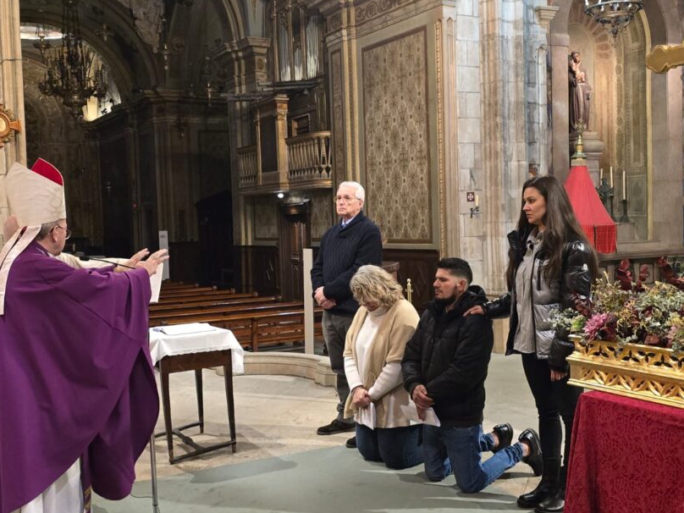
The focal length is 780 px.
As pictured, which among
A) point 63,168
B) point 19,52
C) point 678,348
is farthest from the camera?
point 63,168

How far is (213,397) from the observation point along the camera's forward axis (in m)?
7.08

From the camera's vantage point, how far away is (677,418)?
2.46 meters

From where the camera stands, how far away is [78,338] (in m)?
3.18

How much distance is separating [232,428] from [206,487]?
70 cm

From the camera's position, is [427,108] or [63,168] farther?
[63,168]

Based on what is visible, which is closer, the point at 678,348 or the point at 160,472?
the point at 678,348

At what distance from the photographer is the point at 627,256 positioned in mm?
11438

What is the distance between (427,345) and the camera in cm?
443

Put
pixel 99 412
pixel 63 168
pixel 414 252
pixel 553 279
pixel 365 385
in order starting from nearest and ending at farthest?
pixel 99 412
pixel 553 279
pixel 365 385
pixel 414 252
pixel 63 168

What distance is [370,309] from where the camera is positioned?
16.0ft

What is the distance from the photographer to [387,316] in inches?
192

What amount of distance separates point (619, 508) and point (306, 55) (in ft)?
41.2

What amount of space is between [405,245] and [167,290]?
4.91 m

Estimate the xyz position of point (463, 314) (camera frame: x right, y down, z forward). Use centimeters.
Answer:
(67, 32, 429)

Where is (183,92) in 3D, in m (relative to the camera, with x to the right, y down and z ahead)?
(-4.11, -4.24, 20.03)

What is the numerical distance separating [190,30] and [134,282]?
695 inches

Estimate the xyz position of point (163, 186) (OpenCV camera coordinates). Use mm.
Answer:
(-4636, -1817, 20109)

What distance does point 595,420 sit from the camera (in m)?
2.74

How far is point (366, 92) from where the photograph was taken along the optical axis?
466 inches

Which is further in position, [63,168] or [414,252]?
[63,168]

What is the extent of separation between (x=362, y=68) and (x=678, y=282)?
9428mm

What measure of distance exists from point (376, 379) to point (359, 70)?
801 centimetres
